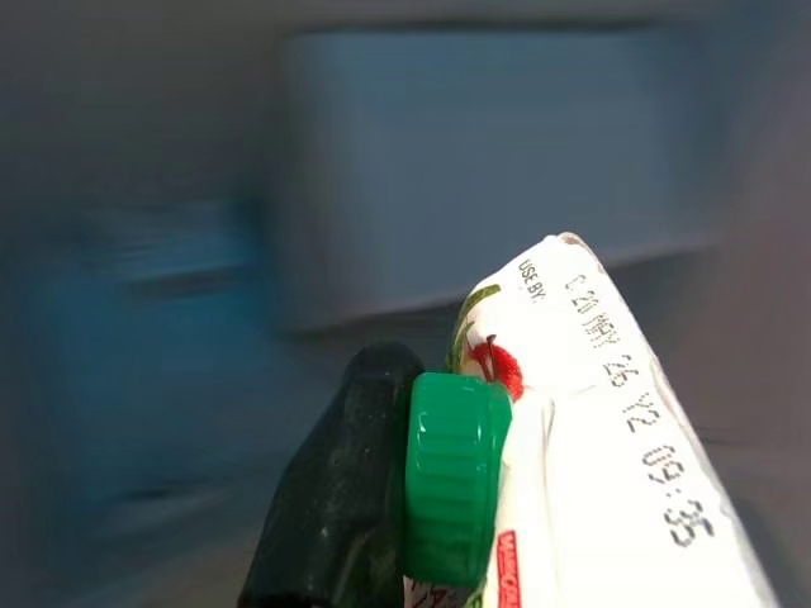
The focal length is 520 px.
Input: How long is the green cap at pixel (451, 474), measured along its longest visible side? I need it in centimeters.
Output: 2.7
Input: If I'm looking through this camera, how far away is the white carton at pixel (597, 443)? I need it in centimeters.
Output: 6.4
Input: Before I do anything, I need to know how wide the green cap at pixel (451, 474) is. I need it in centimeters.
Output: 1.2
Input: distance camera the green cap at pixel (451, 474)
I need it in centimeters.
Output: 6.4
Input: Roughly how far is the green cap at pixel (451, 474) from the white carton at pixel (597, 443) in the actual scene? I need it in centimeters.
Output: 1.9
